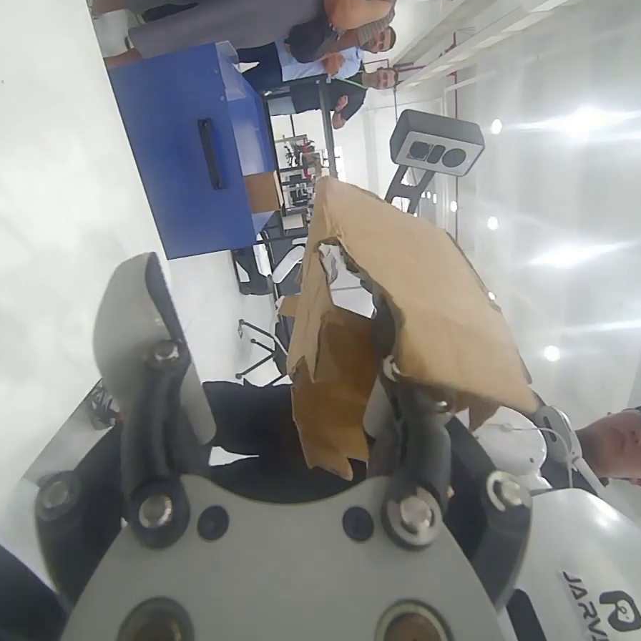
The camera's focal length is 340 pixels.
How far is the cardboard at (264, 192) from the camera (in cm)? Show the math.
Actual size ≈ 8.6 cm
Edge pixels: (260, 173), (268, 211)
Apparent size = √((268 − 260)² + (211 − 173)²) = 39 px
Depth = focal length × actual size / apparent size = 340 × 8.6 / 39 = 75.0 cm
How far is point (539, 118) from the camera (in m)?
4.739
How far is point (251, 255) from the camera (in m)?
3.490
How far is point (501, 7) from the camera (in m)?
4.782
